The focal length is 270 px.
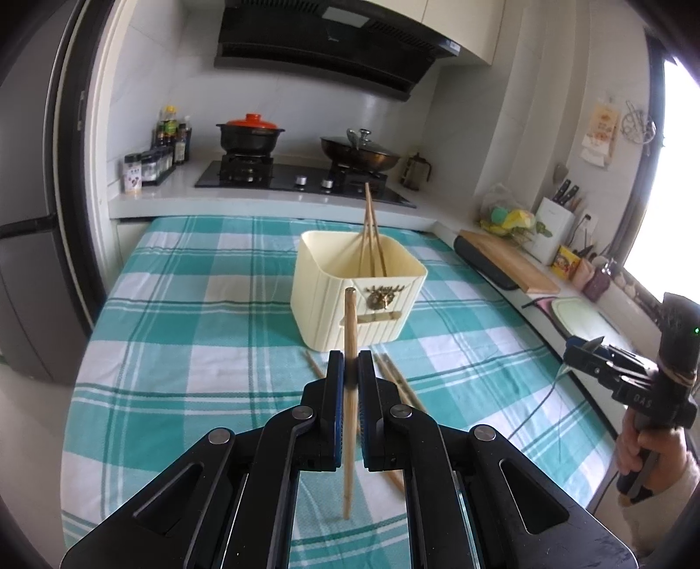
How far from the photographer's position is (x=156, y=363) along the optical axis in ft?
0.887

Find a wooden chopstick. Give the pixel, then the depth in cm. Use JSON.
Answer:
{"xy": [348, 324], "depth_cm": 14.6}

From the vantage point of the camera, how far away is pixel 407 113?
1.141 m

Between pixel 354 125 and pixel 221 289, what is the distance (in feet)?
3.524

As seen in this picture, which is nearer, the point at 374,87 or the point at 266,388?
the point at 266,388

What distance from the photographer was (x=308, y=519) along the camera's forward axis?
18.2cm

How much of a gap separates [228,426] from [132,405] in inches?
4.84

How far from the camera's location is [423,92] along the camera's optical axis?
3.568ft

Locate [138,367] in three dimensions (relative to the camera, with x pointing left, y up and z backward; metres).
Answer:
(0.264, -0.097, -0.255)

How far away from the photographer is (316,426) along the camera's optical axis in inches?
2.82

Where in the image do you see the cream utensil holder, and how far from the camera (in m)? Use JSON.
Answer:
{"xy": [332, 302], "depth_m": 0.316}

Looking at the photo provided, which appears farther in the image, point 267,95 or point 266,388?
point 267,95

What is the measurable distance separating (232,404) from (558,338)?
24.76 inches

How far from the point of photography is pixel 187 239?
0.522m

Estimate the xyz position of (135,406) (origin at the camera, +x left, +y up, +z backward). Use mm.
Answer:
(242, -132, -215)

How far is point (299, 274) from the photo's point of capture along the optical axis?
37.6cm

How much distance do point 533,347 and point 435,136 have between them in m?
1.104

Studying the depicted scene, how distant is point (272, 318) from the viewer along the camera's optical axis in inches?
15.65

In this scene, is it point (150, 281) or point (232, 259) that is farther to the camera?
point (232, 259)
